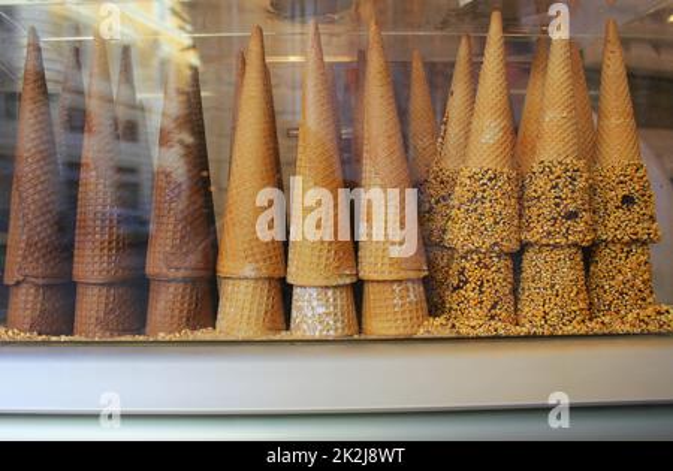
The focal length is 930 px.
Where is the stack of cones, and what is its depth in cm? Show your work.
Pixel: (388, 174)
Opposite edges: (373, 24), (397, 332)
Size in the image = √((397 - 373)² + (332 - 24)²) = 309 px
True size ≈ 20.3 cm
Distance from the camera = focal length × true size / size in the image = 930 × 20.3 / 309 = 61.1 cm
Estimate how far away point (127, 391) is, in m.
0.584
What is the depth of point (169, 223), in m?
0.622
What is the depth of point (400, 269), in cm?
60.7
